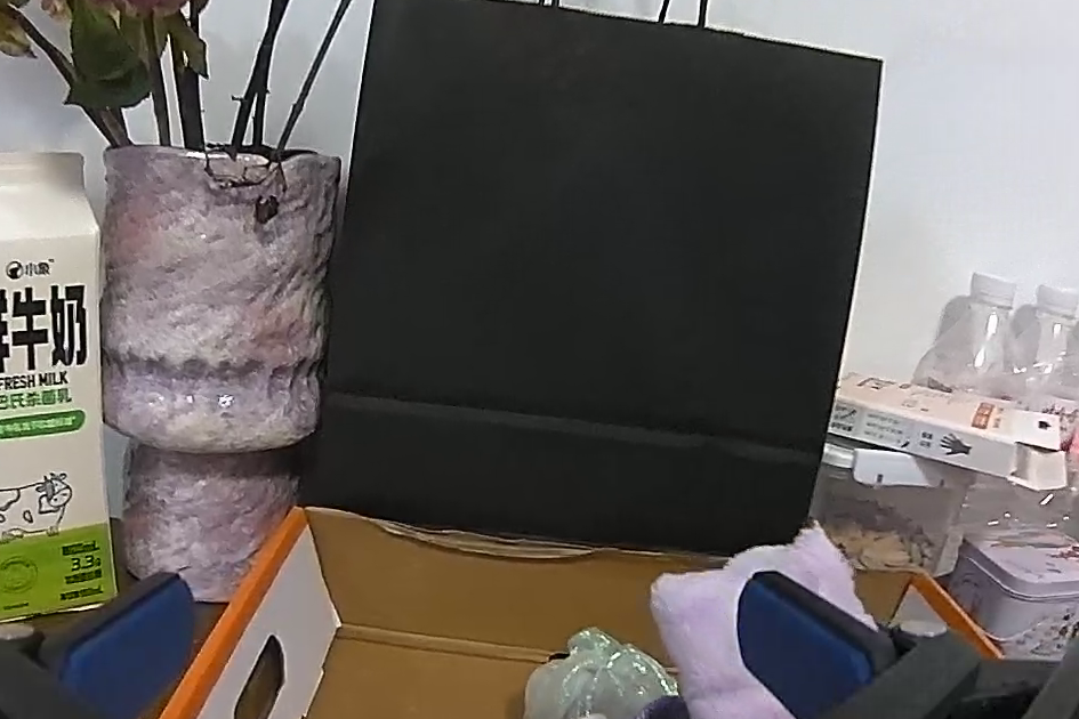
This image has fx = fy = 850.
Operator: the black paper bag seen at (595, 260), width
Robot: Approx. 0.251 m.
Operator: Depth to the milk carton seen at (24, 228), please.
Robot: Approx. 0.355 m.
